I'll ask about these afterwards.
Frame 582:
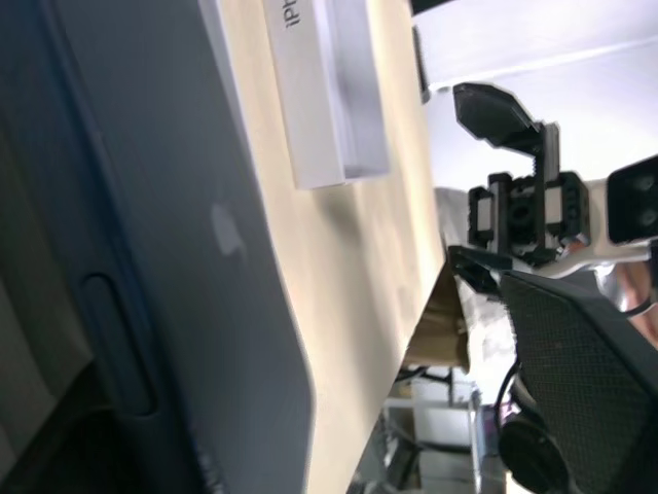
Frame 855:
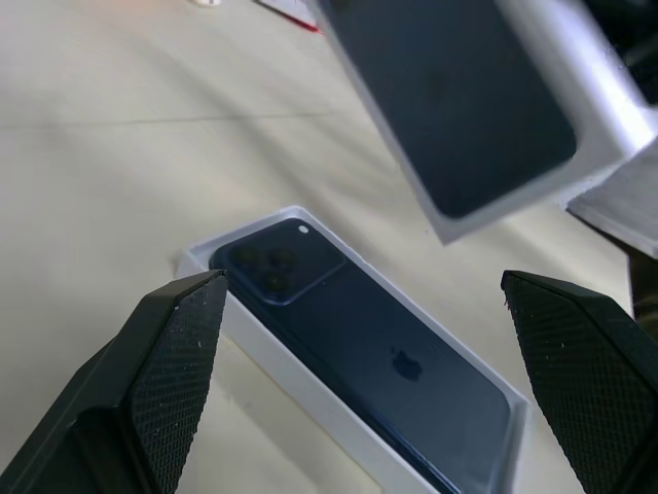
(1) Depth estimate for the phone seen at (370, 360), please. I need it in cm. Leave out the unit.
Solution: 18.2
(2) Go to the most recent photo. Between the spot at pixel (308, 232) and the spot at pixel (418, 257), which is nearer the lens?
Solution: spot at pixel (308, 232)
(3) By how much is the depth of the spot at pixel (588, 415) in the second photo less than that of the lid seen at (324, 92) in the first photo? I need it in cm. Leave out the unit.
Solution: 12.4
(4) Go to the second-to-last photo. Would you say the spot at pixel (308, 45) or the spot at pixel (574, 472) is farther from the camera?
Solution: spot at pixel (308, 45)
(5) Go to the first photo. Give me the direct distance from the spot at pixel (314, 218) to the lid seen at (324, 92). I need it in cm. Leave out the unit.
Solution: 6.4
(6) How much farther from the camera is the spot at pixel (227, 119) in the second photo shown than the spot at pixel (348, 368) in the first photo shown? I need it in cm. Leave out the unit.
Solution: 7.2
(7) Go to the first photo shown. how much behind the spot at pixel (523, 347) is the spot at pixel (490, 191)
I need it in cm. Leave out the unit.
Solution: 15.2
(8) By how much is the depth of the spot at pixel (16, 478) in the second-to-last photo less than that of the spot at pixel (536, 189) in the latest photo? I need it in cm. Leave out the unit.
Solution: 6.0
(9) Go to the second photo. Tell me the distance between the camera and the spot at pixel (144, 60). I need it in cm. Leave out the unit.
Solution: 32.2
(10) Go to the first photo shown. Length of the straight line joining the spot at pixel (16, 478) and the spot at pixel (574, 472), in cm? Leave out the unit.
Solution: 9.8
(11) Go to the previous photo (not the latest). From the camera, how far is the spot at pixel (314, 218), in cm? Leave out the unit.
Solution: 21.6
